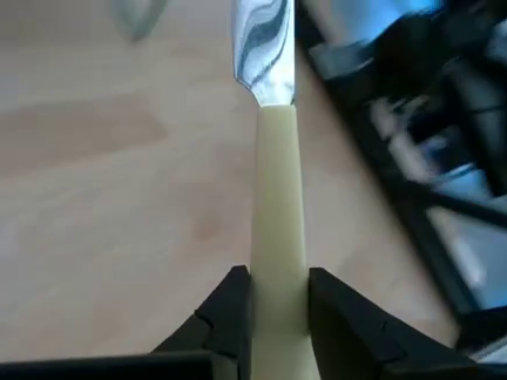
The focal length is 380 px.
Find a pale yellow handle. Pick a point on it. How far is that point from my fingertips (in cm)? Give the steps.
Where the fingertips would meet: at (281, 281), depth ≈ 11.0 cm
Pale yellow handle: at (281, 353), depth ≈ 10.1 cm
Forward = object depth − fingertip depth = 10.1 − 11.0 = -0.9 cm
Right of the fingertips ≈ -0.1 cm
Down from the fingertips ≈ 1.8 cm
Distance = √(forward² + right² + down²) = √((-0.9)² + (-0.1)² + 1.8²) = 2.0 cm
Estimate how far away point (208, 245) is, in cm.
31.2
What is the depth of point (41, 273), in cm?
22.8
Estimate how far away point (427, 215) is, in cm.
54.3
